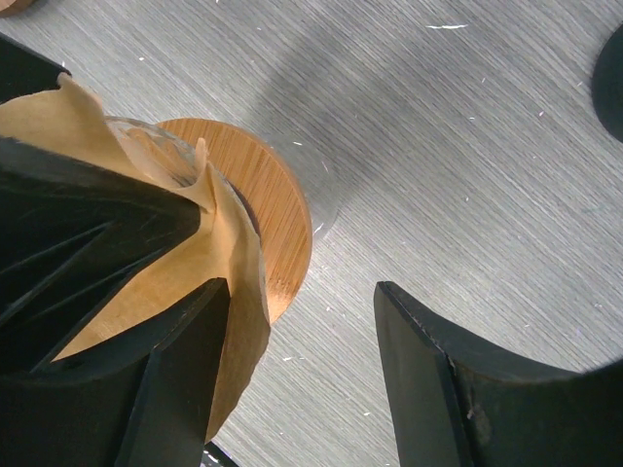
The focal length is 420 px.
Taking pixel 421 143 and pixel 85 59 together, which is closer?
pixel 421 143

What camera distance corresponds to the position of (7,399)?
4.4cm

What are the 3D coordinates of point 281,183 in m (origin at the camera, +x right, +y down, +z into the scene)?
(-0.012, -0.020, 0.167)

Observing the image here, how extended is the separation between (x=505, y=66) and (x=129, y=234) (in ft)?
0.84

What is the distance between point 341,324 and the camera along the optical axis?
0.33 m

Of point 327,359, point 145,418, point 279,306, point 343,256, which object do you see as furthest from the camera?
point 327,359

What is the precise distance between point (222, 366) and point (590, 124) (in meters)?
0.27

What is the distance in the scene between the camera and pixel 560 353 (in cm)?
30.4

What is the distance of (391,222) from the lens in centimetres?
30.7

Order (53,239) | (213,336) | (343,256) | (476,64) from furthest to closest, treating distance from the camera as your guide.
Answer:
(343,256) → (476,64) → (213,336) → (53,239)

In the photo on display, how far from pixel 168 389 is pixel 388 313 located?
6.5 centimetres

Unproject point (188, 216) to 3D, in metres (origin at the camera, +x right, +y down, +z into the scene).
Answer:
(-0.040, -0.006, 0.138)

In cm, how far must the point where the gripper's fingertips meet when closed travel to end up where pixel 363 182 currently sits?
17.1

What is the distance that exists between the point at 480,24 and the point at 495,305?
0.628ft

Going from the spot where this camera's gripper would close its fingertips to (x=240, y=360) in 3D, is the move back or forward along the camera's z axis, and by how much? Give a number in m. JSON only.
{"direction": "back", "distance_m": 0.019}

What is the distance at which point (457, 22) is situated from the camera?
10.72 inches

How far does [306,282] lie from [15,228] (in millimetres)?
250

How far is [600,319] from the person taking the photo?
0.29m

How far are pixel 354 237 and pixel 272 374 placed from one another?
0.452 ft

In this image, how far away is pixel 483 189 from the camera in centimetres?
29.0

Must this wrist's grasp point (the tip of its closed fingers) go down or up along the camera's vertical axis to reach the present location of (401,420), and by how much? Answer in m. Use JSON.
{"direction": "down", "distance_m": 0.030}

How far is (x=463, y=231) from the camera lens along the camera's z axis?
0.30m

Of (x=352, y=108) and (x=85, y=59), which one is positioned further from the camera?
(x=85, y=59)

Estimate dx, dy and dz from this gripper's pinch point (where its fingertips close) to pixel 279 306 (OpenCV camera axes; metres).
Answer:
(-0.009, 0.011, 0.028)

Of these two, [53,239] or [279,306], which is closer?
[53,239]

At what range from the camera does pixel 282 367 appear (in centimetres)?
34.9

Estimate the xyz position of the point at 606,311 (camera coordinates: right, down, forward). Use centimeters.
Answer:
(20.6, 5.5, 29.2)
